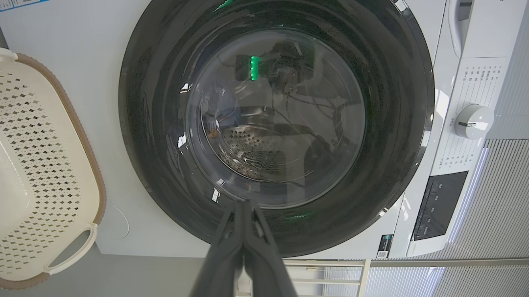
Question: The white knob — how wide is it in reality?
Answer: 47mm or so.

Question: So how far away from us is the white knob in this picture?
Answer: The depth is 320mm.

